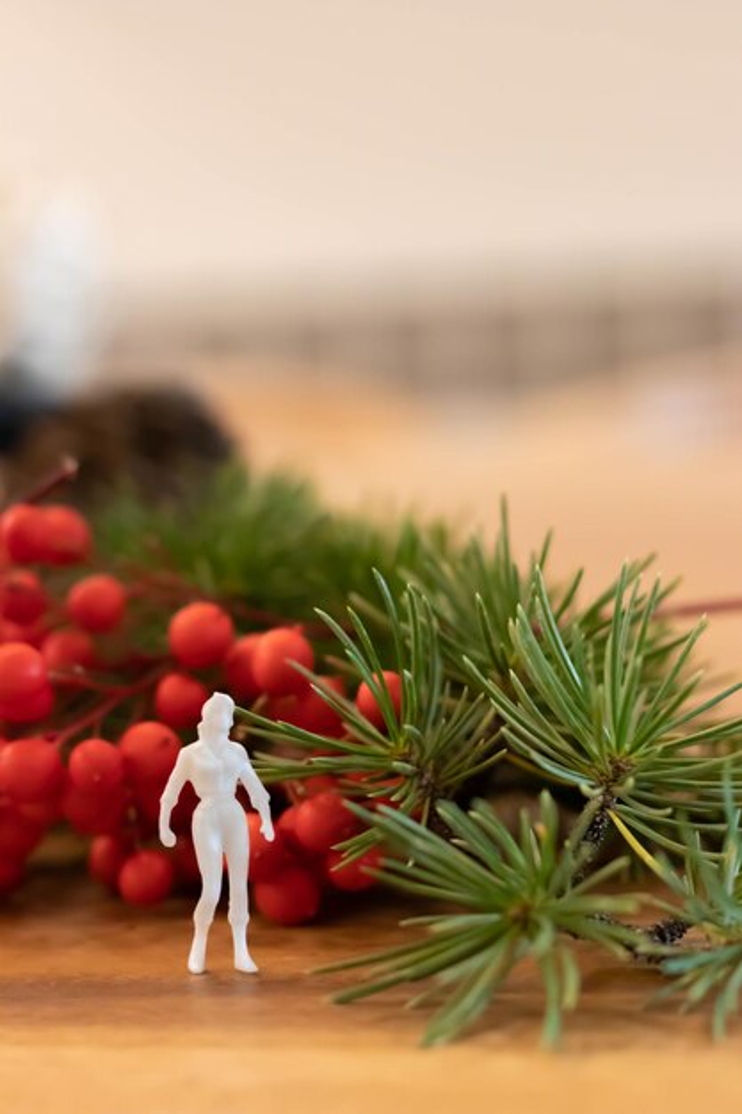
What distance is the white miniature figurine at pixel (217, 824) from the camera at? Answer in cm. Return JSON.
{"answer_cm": 25.1}
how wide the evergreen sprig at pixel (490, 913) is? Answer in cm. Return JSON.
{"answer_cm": 3.5}
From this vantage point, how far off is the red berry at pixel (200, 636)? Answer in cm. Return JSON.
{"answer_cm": 28.4}
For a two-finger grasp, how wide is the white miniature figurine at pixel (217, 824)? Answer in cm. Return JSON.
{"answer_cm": 1.3}
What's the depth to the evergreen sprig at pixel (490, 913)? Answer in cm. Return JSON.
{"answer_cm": 23.2}
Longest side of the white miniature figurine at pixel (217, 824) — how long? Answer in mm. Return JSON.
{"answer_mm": 33}
